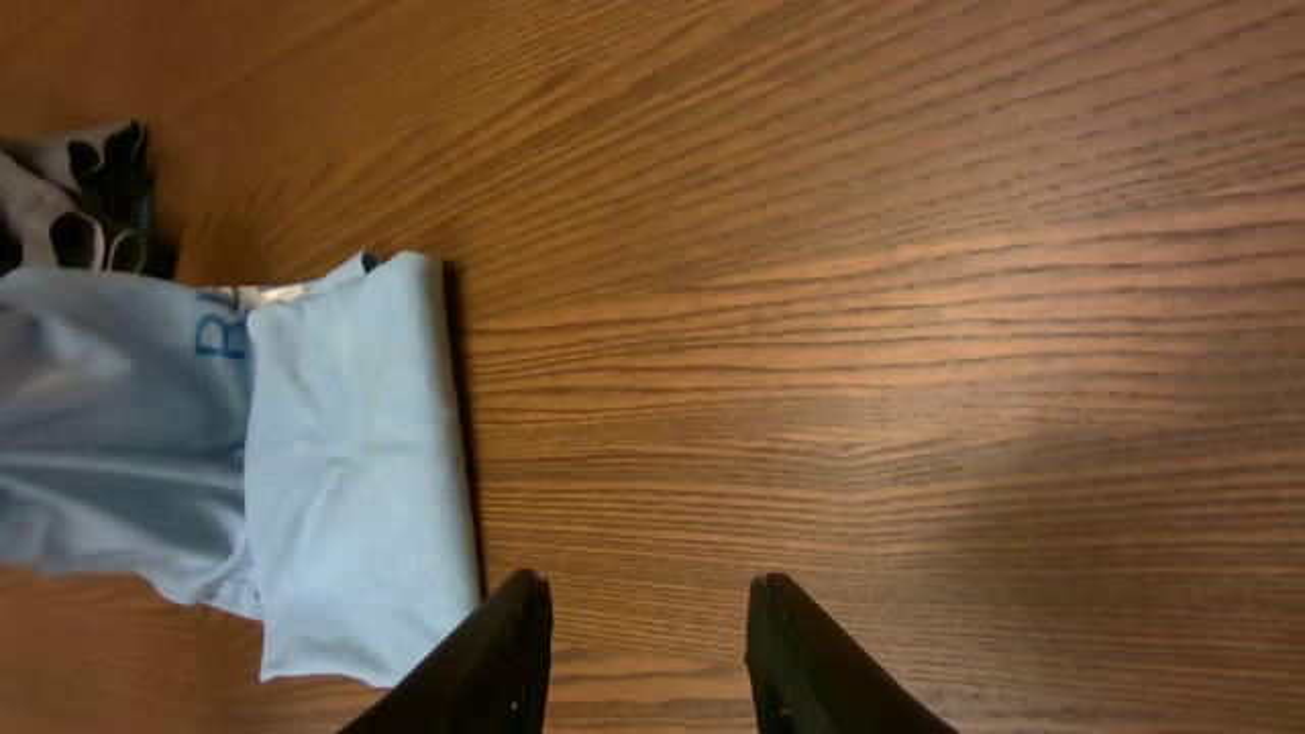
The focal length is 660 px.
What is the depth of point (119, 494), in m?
0.381
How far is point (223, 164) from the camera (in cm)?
48.0
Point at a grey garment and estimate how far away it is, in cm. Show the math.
Location: (125, 368)
Edges: (130, 276), (130, 569)
Span in pixels = 569 - 276 = 293 px
True span: about 17.6 cm
Depth = focal length * true span / span in pixels = 660 * 17.6 / 293 = 39.6 cm
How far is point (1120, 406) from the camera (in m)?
0.214
